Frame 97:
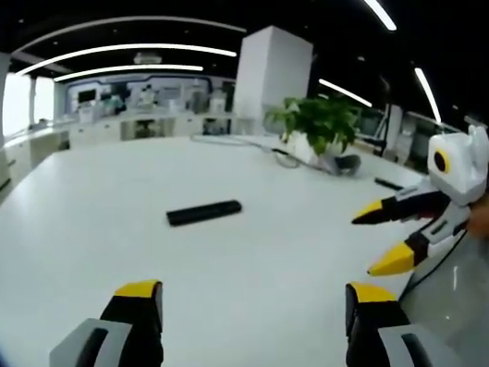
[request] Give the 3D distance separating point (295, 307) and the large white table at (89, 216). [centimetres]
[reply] About 40.7 cm.
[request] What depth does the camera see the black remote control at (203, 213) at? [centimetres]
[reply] It's about 36.5 cm away.
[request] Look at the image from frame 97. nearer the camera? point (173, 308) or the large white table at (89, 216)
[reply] That would be point (173, 308).
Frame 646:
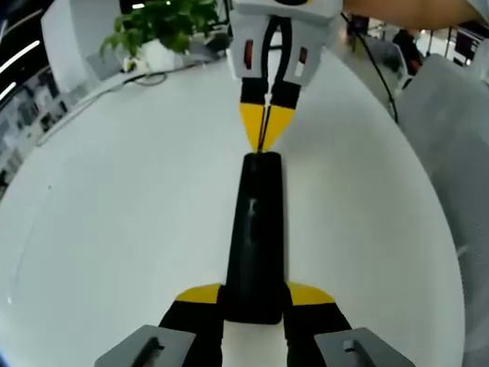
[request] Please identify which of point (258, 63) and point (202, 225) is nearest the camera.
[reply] Point (258, 63) is closer to the camera.
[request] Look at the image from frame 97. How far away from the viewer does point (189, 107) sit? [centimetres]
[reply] 337.6 cm or so.
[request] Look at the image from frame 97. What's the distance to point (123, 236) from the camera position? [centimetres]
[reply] Roughly 28.0 cm.
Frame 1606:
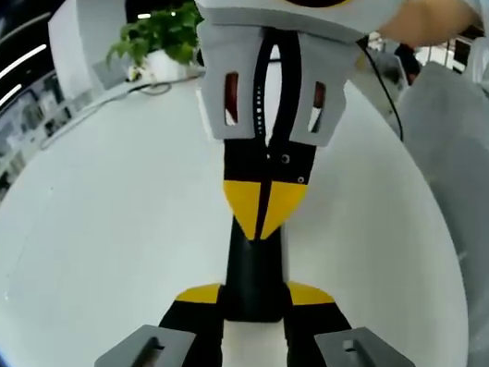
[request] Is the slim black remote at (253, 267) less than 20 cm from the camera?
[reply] yep
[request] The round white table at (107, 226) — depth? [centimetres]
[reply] The depth is 17.6 cm.
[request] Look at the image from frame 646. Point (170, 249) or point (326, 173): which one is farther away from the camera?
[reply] It's point (326, 173).
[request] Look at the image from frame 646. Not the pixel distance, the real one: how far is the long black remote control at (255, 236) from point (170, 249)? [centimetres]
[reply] My estimate is 7.5 cm.
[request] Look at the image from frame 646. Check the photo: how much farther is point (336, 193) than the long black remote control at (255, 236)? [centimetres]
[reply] By about 3.3 cm.
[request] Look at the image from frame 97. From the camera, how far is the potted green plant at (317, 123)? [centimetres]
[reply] I'd say 66.9 cm.
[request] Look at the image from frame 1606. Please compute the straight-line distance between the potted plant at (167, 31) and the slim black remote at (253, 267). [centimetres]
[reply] It comes to 60.4 cm.
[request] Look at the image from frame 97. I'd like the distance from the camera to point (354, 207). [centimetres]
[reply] The depth is 46.5 cm.
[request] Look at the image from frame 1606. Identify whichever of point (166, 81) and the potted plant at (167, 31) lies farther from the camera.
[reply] Looks like point (166, 81).
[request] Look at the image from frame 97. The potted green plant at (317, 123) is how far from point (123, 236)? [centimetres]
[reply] About 68.7 cm, straight-line.
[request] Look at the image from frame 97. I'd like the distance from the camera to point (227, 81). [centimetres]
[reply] 455.2 cm, roughly.
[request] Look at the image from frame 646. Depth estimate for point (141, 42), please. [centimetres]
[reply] I'd say 39.4 cm.
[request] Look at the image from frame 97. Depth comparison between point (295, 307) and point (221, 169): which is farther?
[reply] That would be point (221, 169).
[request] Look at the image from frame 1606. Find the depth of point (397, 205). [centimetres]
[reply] Its depth is about 15.7 cm.
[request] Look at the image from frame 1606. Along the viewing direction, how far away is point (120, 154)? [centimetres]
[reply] Somewhere near 27.7 cm.
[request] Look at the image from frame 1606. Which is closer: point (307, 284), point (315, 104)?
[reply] Point (315, 104), it seems.
